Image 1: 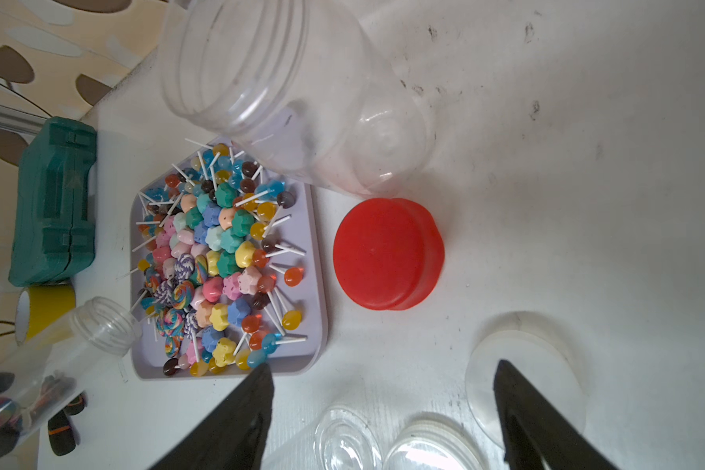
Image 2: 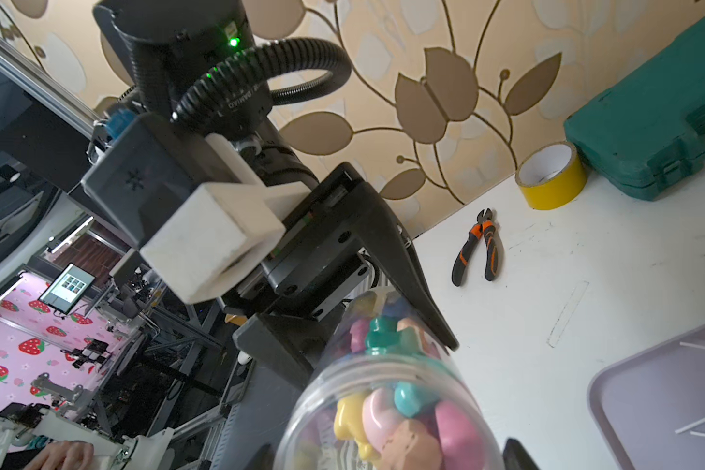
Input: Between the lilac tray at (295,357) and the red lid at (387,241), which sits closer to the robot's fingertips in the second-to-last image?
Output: red lid
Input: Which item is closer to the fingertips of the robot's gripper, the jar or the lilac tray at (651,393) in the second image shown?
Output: jar
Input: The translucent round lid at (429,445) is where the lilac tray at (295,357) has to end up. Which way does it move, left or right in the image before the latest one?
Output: right
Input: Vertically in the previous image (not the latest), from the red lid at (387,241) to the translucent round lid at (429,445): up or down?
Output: down
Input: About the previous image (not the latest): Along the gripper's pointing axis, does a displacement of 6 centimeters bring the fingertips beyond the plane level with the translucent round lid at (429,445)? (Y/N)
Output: Y.
